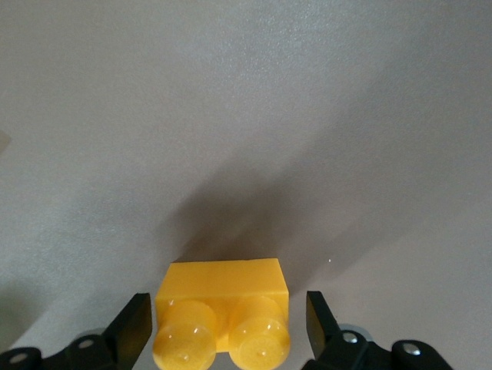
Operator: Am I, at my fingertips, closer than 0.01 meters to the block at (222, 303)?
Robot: No.
